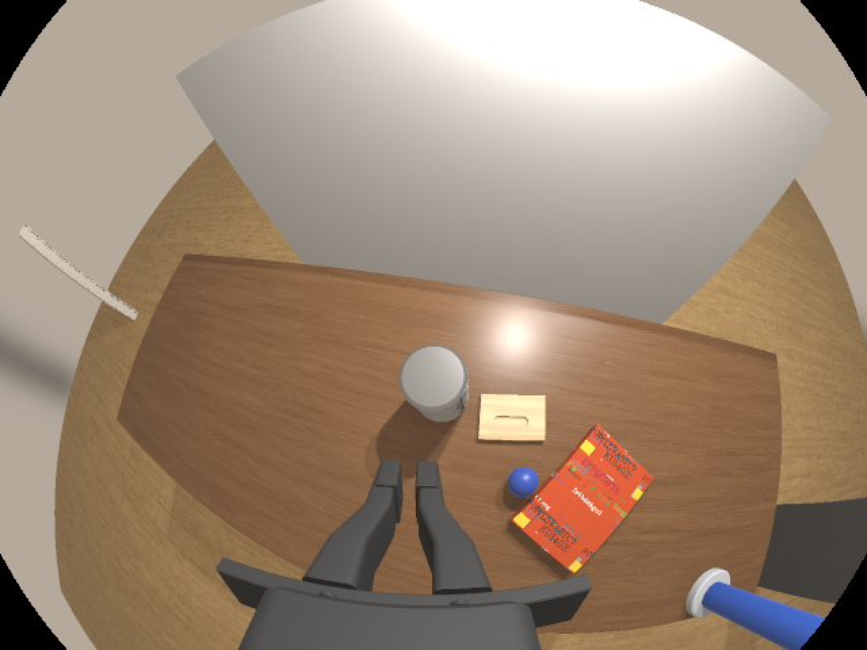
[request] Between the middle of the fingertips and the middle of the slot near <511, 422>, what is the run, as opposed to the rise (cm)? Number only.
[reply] 9.9
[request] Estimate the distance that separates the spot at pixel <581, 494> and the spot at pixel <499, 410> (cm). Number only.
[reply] 16.2
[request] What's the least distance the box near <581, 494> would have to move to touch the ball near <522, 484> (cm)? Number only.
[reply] 0.6
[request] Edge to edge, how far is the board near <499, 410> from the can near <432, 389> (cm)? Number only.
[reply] 1.7
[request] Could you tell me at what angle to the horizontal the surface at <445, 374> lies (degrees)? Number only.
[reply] 0
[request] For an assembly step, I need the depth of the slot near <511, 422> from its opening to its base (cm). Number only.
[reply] 0.4
